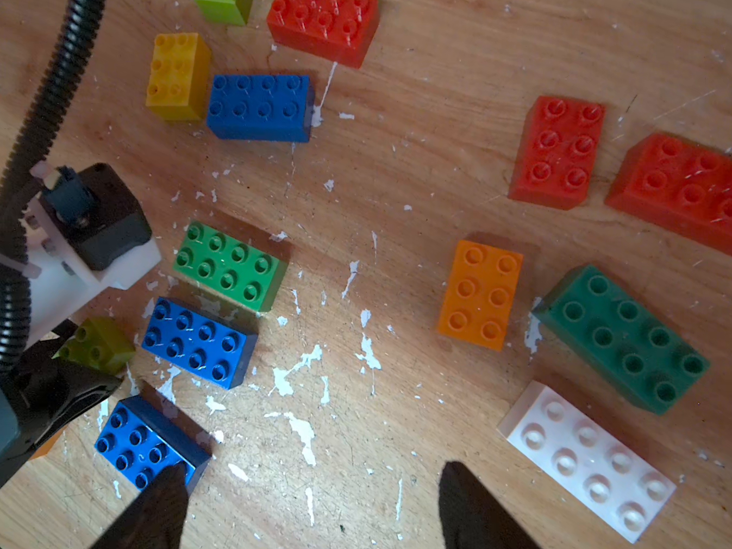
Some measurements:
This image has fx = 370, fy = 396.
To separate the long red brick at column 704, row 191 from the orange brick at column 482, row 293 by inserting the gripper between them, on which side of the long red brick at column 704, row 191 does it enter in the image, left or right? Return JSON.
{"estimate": "left"}
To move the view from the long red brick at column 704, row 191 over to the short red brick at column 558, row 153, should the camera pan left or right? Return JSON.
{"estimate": "left"}
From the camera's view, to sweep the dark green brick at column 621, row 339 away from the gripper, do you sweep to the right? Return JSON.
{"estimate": "yes"}
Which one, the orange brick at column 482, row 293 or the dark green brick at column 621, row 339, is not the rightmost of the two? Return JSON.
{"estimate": "the orange brick"}
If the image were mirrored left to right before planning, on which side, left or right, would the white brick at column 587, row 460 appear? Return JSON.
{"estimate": "left"}
